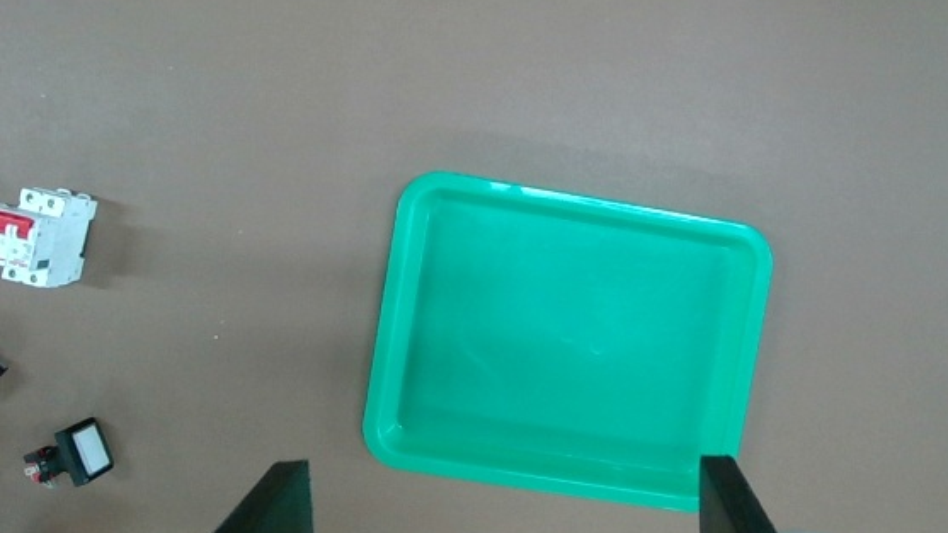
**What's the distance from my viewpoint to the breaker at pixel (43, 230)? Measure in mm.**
526 millimeters.

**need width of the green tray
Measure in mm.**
332 millimeters.

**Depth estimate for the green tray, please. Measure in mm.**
608 millimeters.

